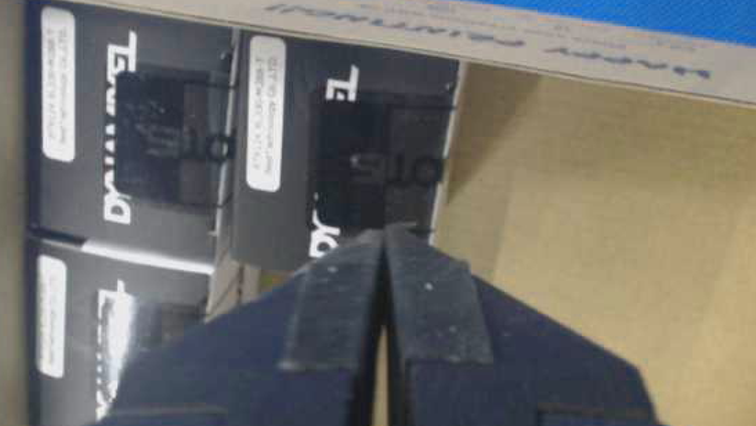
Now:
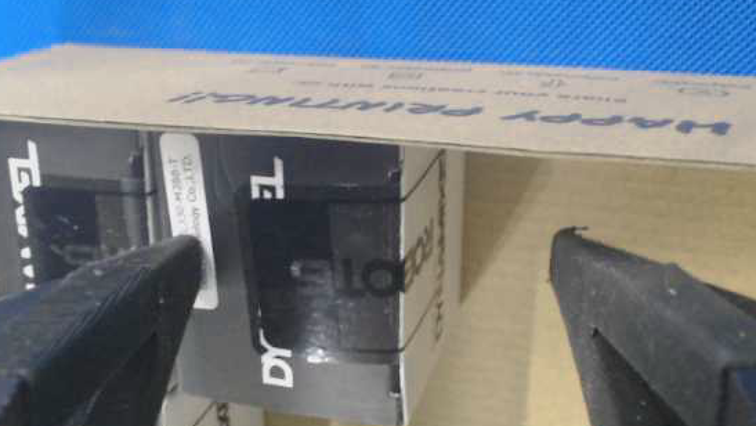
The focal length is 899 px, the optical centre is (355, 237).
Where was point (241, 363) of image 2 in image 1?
[290, 237]
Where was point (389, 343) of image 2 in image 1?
[423, 225]
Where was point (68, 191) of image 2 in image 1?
[160, 78]
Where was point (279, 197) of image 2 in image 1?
[351, 99]
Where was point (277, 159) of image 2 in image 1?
[353, 67]
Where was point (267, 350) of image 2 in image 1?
[318, 228]
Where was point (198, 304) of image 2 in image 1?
[262, 185]
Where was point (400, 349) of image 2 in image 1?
[431, 230]
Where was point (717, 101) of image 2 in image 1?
[692, 54]
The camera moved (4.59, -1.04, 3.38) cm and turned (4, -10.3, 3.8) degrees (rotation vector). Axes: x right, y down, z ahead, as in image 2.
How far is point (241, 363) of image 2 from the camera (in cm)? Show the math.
Match in image 1: (290, 237)
Lens distortion: small
Corrected for the turn = (290, 237) rotated by (-4, 10.3, -3.8) degrees = (454, 299)
Parallax in x = 454 − 241 = 213 px
Pixels from centre = 454 − 355 = 99 px
Depth = (focal length × move right − pixels from centre × move ahead) / parallax = (899 × 4.59 − 99 × 3.38) / 213 = (4126.41 − 334.62) / 213 = 3791.79 / 213 = 17.8 cm
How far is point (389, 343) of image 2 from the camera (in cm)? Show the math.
Match in image 1: (423, 225)
Lens distortion: small
Corrected for the turn = (423, 225) rotated by (-4, 10.3, -3.8) degrees = (591, 278)
Parallax in x = 591 − 389 = 202 px
Pixels from centre = 591 − 355 = 236 px
Depth = (focal length × move right − pixels from centre × move ahead) / parallax = (899 × 4.59 − 236 × 3.38) / 202 = (4126.41 − 797.68) / 202 = 3328.73 / 202 = 16.5 cm
